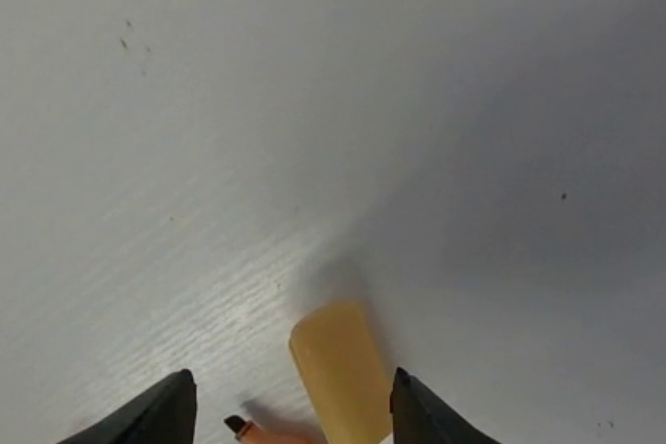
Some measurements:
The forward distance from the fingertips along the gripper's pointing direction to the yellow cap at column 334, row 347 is 2.1 cm.
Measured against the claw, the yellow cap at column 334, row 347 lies right.
